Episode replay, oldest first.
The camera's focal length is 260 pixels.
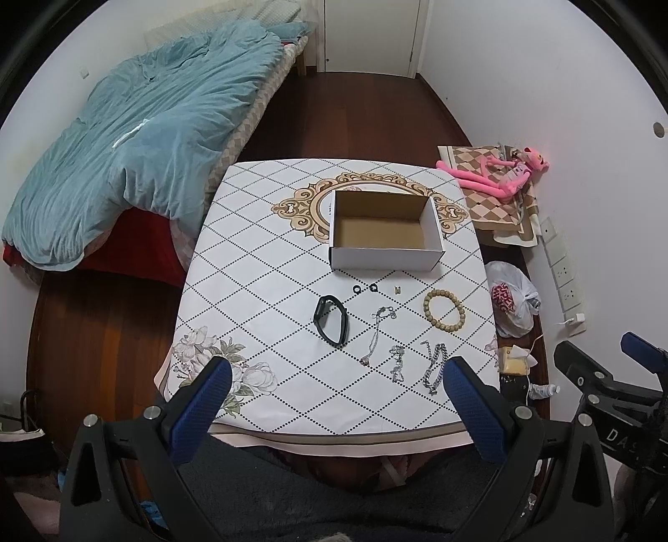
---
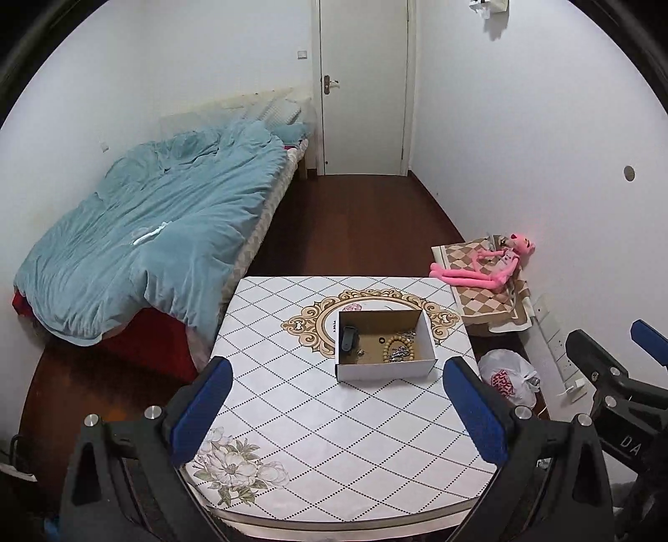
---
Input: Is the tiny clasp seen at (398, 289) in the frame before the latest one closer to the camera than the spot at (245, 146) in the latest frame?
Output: yes
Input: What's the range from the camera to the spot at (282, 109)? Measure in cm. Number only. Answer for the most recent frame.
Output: 184.0
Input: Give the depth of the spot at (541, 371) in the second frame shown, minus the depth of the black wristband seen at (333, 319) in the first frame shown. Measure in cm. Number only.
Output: 32.9
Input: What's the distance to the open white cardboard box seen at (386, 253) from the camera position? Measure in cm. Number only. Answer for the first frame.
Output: 38.4
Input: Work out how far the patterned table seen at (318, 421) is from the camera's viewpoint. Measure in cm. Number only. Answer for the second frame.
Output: 40.4
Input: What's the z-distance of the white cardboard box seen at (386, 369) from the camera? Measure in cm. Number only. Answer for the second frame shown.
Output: 43.0
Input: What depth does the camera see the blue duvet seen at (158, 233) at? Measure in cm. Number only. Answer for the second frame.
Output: 53.5
